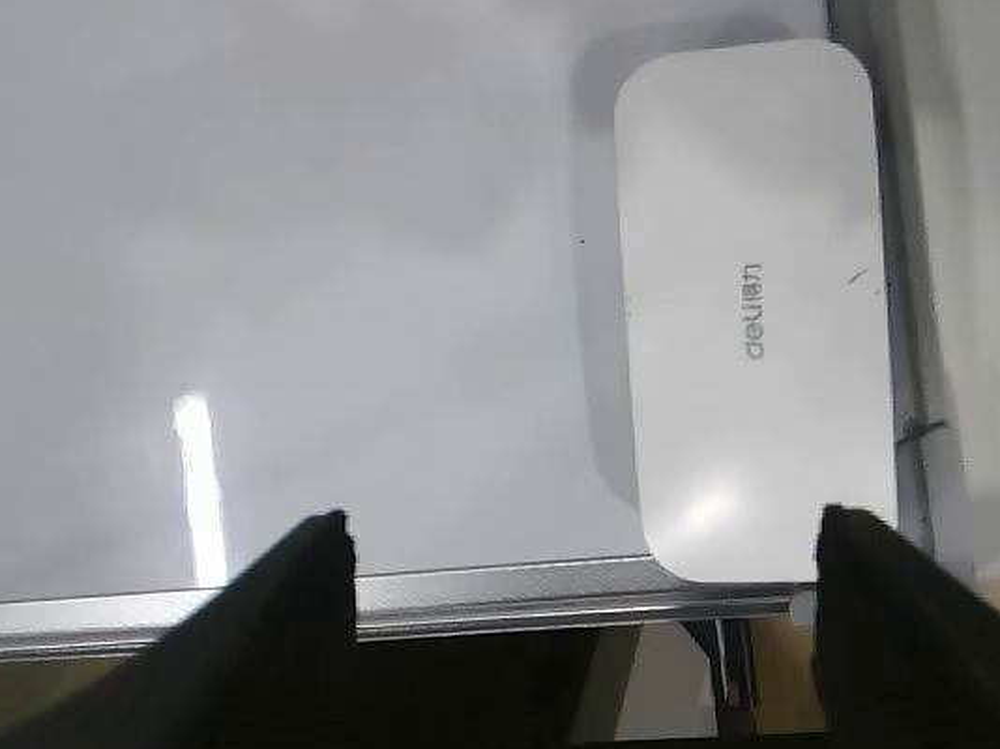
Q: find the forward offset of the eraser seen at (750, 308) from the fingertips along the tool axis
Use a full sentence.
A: Only counting the approach direction, the eraser seen at (750, 308) is forward of the fingertip plane by 11.5 cm.
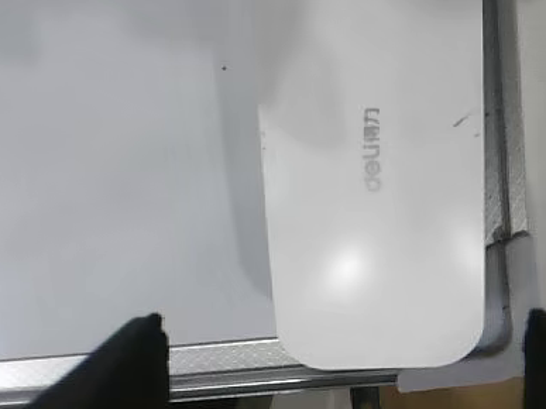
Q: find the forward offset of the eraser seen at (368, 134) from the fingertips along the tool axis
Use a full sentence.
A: Only counting the approach direction, the eraser seen at (368, 134) is forward of the fingertip plane by 8.9 cm.
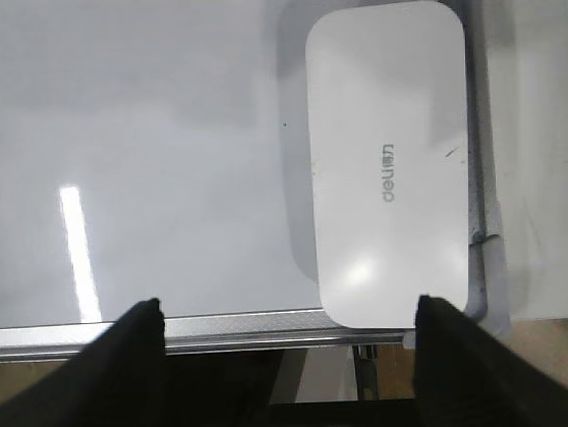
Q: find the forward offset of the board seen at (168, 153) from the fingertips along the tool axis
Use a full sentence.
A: Only counting the approach direction, the board seen at (168, 153) is forward of the fingertip plane by 15.1 cm.
